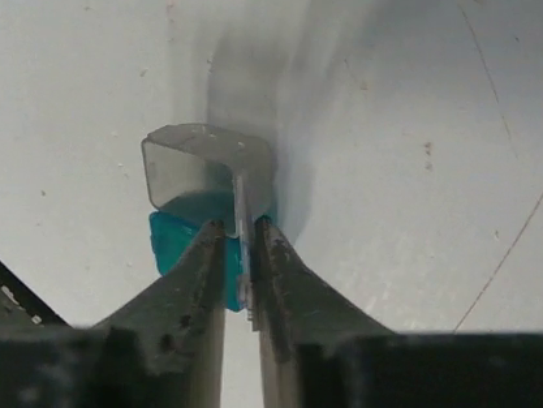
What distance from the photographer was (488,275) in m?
0.160

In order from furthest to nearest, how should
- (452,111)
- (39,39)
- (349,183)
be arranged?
(39,39), (349,183), (452,111)

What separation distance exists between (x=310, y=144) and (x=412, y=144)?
33 mm

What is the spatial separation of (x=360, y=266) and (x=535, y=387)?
14.9 centimetres

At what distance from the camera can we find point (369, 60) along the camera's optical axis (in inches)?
6.09

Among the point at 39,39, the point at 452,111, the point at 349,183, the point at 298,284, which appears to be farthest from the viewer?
the point at 39,39

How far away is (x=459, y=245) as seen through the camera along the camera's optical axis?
16.1 centimetres

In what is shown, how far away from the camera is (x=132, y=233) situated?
0.242 m

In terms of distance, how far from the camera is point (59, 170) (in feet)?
0.835

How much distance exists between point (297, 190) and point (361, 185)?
0.023 m

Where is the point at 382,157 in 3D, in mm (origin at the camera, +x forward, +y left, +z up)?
(164, -32, 14)

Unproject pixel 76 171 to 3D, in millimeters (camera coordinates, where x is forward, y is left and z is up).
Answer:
(248, 88, 15)

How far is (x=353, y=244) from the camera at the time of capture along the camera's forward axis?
18.0cm

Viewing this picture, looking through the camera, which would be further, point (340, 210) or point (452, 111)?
point (340, 210)

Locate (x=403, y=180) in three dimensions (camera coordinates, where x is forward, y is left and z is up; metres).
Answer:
(0.163, -0.038, 0.007)

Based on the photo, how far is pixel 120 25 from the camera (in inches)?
7.93

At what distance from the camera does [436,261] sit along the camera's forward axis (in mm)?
166

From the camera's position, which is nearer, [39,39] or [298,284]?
[298,284]

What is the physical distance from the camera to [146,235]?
0.235 m

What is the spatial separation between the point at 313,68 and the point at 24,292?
0.233 metres

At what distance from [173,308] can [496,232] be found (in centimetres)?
10.1

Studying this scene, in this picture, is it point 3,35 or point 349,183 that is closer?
point 349,183
